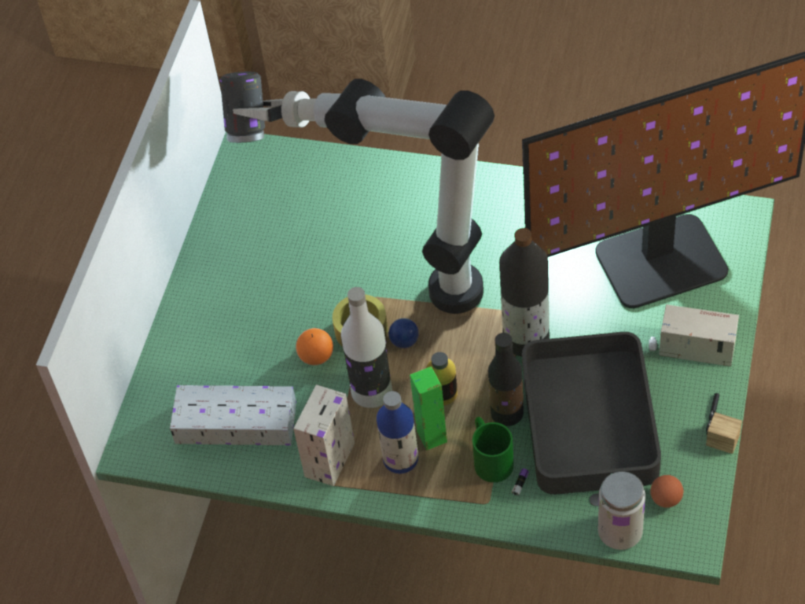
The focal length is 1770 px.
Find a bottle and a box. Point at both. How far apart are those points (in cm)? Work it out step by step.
Bottle: pixel (397, 434), depth ≈ 306.9 cm
Box: pixel (698, 335), depth ≈ 321.1 cm
Difference in the image plane ≈ 57.0 cm
Depth difference = 321.1 - 306.9 = 14.2 cm
Total distance = √(difference in the image plane² + depth difference²) = √(57.0² + 14.2²) = 58.7 cm
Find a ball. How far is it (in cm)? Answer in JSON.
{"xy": [403, 333], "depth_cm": 329.3}
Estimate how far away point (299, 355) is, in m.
3.301
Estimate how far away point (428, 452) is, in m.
3.196
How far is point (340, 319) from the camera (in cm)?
334.6
